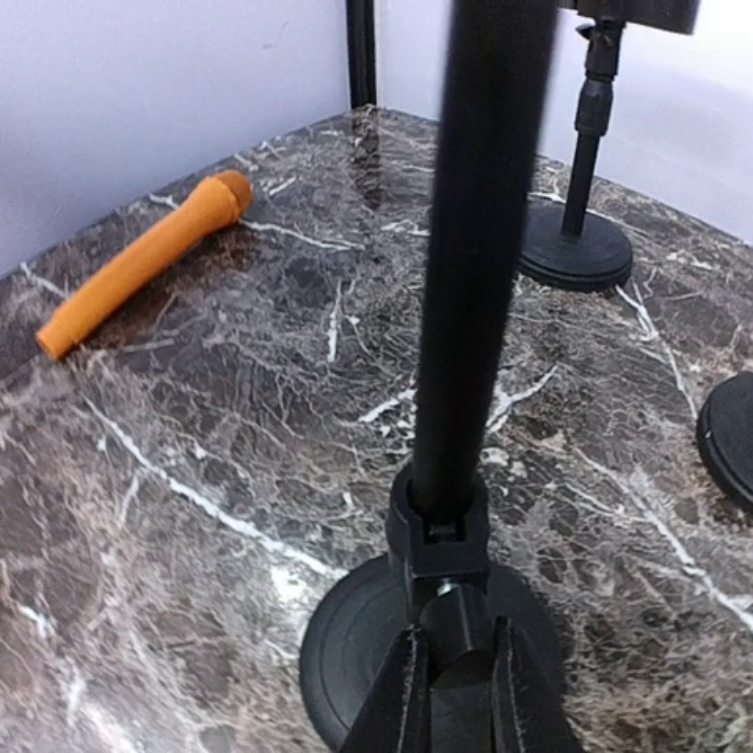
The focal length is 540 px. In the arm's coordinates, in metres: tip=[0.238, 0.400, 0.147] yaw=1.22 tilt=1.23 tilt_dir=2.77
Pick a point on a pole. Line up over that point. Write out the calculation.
Pole: pixel (501, 40)
Where the gripper would land: (440, 735)
Error right in the image ~ -0.001 m
Error up in the image ~ 0.024 m
Image right, in the arm's axes = (cos(yaw), sin(yaw)) = (cos(1.22), sin(1.22)) = (0.344, 0.939)
Image up, in the arm's axes = (-sin(yaw), cos(yaw)) = (-0.939, 0.344)
Move = error right * image right + error up * image up = -0.001 * (0.344, 0.939) + 0.024 * (-0.939, 0.344) = (-0.023, 0.007) m
Target = tip + move = (0.238, 0.400) + (-0.023, 0.007) = (0.215, 0.407) m
Distance to move = sqrt((-0.023)**2 + 0.007**2) = 0.024 m
Lined up already (within 0.02 m)? 0.024 >= 0.02, so no
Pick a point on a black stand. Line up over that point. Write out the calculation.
Black stand: pixel (432, 647)
Where the gripper would land: (440, 735)
Error right in the image ~ -0.006 m
Error up in the image ~ -0.002 m
Image right, in the arm's axes = (cos(yaw), sin(yaw)) = (cos(1.22), sin(1.22)) = (0.344, 0.939)
Image up, in the arm's axes = (-sin(yaw), cos(yaw)) = (-0.939, 0.344)
Move = error right * image right + error up * image up = -0.006 * (0.344, 0.939) + (-0.002) * (-0.939, 0.344) = (0.000, -0.006) m
Target = tip + move = (0.238, 0.400) + (0.000, -0.006) = (0.238, 0.394) m
Distance to move = sqrt(0.000**2 + (-0.006)**2) = 0.006 m
Lined up already (within 0.02 m)? 0.006 < 0.02, so yes
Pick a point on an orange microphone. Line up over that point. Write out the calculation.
Orange microphone: pixel (215, 204)
Where the gripper would land: (440, 735)
Error right in the image ~ -0.206 m
Error up in the image ~ 0.370 m
Image right, in the arm's axes = (cos(yaw), sin(yaw)) = (cos(1.22), sin(1.22)) = (0.344, 0.939)
Image up, in the arm's axes = (-sin(yaw), cos(yaw)) = (-0.939, 0.344)
Move = error right * image right + error up * image up = -0.206 * (0.344, 0.939) + 0.370 * (-0.939, 0.344) = (-0.418, -0.066) m
Target = tip + move = (0.238, 0.400) + (-0.418, -0.066) = (-0.180, 0.334) m
Distance to move = sqrt((-0.418)**2 + (-0.066)**2) = 0.423 m
Lined up already (within 0.02 m)? 0.423 >= 0.02, so no
